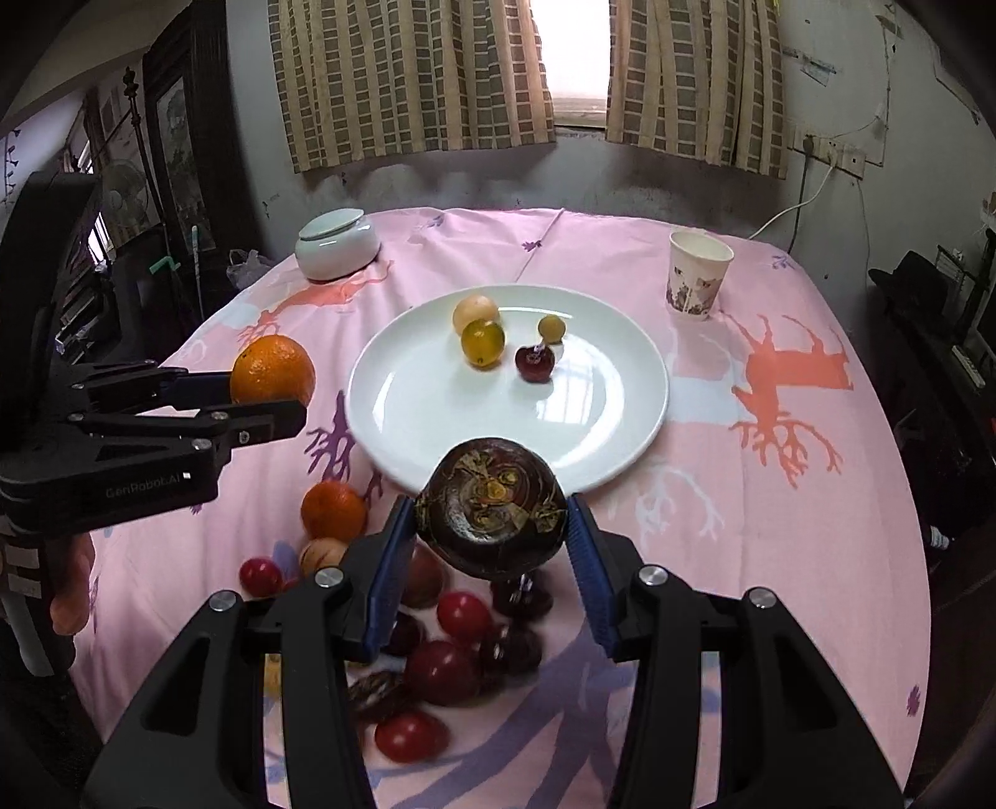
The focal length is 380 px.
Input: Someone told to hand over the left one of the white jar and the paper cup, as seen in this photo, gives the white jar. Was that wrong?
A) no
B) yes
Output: A
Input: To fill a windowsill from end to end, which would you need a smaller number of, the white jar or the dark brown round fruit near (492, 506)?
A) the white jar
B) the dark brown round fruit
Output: A
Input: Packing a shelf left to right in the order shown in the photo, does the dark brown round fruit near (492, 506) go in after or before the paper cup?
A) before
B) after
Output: A
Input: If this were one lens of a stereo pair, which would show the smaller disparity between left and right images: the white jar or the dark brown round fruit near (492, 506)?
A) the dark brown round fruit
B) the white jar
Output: B
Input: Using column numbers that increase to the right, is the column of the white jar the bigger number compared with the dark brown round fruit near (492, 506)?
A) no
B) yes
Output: A
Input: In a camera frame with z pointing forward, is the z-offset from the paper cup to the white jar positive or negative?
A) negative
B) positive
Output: B
